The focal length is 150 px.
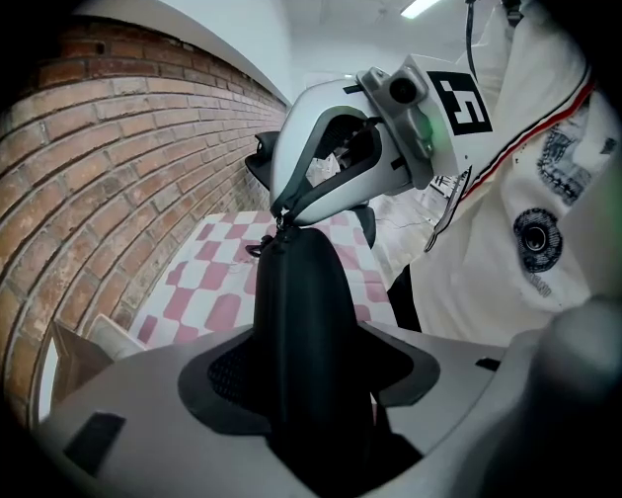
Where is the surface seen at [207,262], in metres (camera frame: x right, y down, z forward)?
(-0.282, 0.036, 0.359)

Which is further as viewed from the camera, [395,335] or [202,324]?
[202,324]

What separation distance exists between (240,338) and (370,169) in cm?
13.4

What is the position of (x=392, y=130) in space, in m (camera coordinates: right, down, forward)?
(0.058, -0.084, 0.083)

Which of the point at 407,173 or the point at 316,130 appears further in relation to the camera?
the point at 407,173

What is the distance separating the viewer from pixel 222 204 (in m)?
0.661

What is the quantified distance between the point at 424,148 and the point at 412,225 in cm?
237.6

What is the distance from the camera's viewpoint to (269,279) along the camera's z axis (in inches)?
3.38

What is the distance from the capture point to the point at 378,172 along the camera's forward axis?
0.091 metres

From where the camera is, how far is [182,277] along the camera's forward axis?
321mm

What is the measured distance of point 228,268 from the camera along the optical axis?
34.9 centimetres

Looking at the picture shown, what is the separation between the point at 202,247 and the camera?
15.78 inches

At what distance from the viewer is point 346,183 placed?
8.6 centimetres

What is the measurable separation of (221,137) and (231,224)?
50.4 cm

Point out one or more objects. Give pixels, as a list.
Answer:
- glasses case (299, 311)

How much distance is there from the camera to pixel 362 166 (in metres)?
0.089

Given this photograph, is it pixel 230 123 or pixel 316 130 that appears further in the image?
pixel 230 123

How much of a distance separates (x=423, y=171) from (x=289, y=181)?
4.18 inches
